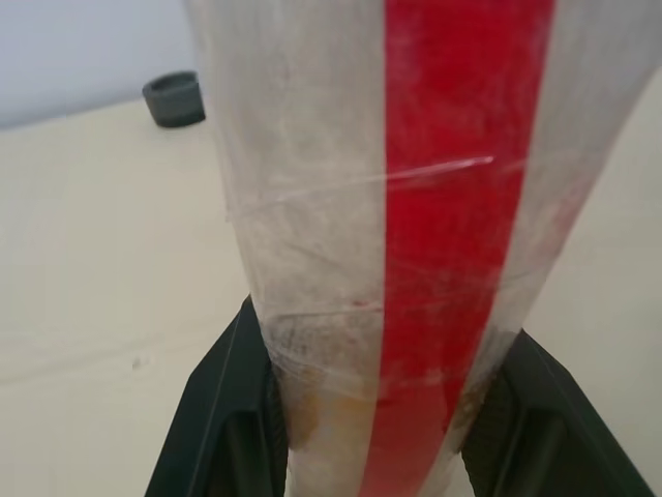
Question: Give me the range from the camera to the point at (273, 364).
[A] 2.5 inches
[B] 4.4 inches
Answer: [A] 2.5 inches

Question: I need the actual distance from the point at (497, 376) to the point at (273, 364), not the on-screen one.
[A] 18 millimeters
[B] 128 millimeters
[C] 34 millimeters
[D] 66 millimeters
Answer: [C] 34 millimeters

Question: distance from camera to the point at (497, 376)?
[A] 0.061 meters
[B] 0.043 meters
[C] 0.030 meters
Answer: [A] 0.061 meters

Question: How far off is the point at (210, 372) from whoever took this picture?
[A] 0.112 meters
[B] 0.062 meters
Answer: [B] 0.062 meters

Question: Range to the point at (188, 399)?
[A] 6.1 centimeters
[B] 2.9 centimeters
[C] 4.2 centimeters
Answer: [A] 6.1 centimeters

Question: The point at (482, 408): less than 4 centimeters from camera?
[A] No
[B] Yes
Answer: [A] No

